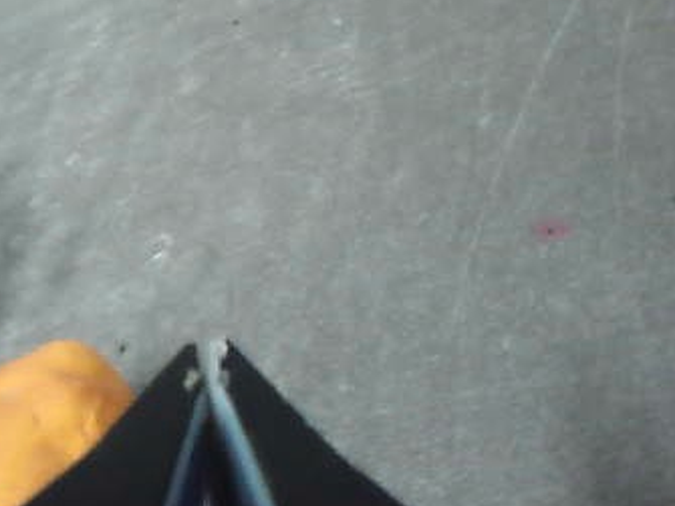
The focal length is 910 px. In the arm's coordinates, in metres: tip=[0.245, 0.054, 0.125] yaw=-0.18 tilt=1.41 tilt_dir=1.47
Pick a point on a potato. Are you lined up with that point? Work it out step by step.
Potato: pixel (21, 438)
Spot straight below the gripper: below the image
Offset right in the image ≈ -0.076 m
Offset up in the image ≈ 0.060 m
Image right, in the arm's axes = (cos(yaw), sin(yaw)) = (cos(-0.18), sin(-0.18)) = (0.984, -0.179)
Image up, in the arm's axes = (-sin(yaw), cos(yaw)) = (0.179, 0.984)
Move = offset right * image right + offset up * image up = -0.076 * (0.984, -0.179) + 0.060 * (0.179, 0.984) = (-0.064, 0.073) m
Target = tip + move = (0.245, 0.054) + (-0.064, 0.073) = (0.181, 0.127) m
Length of the move = sqrt((-0.064)^2 + 0.073^2) = 0.097 m
Lined up (within 0.02 m)? 0.097 >= 0.02, so no
